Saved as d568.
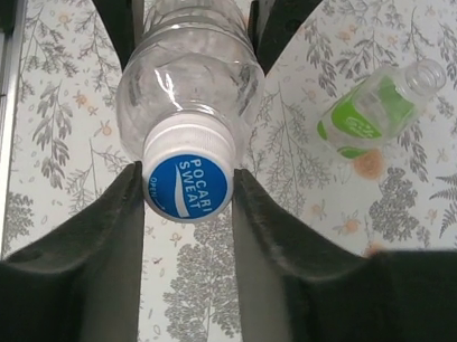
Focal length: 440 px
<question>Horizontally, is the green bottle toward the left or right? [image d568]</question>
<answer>right</answer>
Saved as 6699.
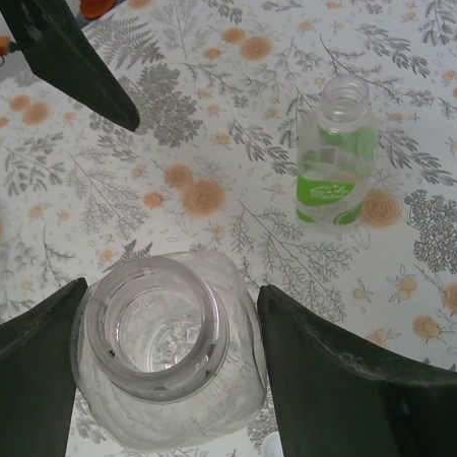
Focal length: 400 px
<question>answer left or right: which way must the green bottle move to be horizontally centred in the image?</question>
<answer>left</answer>
